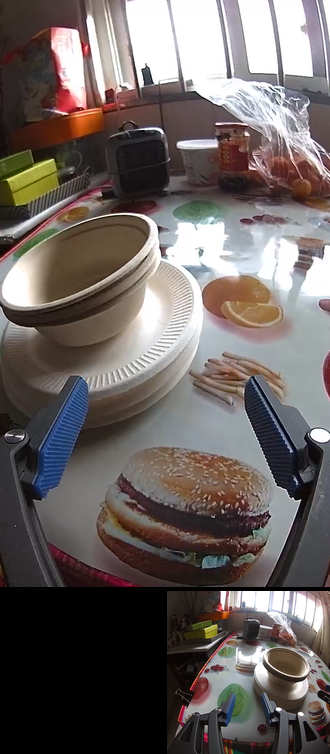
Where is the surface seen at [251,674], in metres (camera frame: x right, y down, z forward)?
(0.010, 0.006, 0.243)

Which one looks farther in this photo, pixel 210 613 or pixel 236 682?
pixel 210 613

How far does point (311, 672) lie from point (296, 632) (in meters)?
0.619

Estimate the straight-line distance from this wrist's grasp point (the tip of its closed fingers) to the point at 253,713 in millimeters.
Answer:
57

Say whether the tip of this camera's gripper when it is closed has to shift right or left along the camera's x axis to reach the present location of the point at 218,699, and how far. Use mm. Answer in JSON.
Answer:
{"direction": "left", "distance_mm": 72}

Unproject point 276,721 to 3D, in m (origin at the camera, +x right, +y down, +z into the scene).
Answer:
(0.027, 0.047, 0.060)

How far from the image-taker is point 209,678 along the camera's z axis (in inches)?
8.55

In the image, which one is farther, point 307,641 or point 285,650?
point 307,641

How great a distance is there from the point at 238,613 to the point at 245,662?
0.665 meters

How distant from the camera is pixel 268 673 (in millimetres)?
191

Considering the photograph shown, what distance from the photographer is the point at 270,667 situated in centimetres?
15.8

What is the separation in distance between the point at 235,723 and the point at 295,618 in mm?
1004

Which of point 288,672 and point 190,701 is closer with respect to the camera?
point 190,701

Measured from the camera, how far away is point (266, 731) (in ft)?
0.398

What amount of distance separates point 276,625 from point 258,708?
520mm

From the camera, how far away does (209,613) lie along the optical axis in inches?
17.95

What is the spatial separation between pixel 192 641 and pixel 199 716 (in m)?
0.597

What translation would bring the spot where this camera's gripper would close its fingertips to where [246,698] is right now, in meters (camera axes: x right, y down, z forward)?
(-0.004, 0.023, 0.052)

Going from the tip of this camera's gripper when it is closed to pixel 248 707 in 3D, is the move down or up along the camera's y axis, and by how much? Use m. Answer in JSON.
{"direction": "down", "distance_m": 0.040}

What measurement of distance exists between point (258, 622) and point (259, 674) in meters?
0.393

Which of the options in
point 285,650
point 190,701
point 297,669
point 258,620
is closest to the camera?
point 190,701

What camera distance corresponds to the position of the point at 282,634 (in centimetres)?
51.0

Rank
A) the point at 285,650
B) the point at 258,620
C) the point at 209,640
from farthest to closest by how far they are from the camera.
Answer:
the point at 258,620
the point at 209,640
the point at 285,650

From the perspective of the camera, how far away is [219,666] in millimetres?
260

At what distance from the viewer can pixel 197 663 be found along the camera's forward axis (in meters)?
0.597

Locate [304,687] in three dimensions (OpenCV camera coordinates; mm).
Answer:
(163, 42, 177)

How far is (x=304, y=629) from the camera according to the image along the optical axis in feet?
1.980
